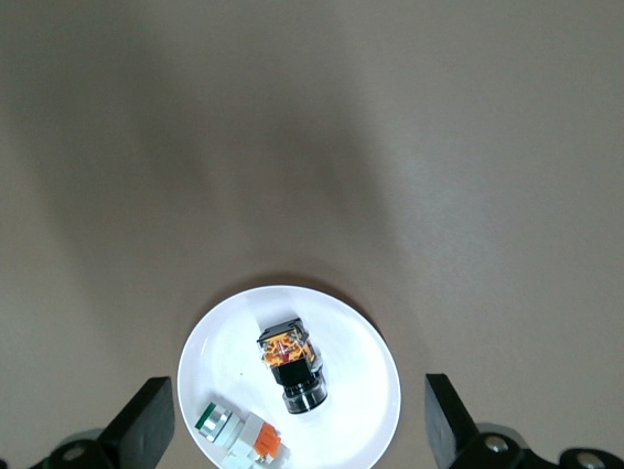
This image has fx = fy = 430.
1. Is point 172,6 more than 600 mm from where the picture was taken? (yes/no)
no
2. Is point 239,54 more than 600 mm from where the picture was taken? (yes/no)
no
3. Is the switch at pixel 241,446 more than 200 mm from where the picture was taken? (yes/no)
yes
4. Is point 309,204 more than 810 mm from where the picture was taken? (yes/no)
no
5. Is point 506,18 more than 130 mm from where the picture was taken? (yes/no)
yes
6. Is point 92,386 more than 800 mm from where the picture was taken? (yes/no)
no
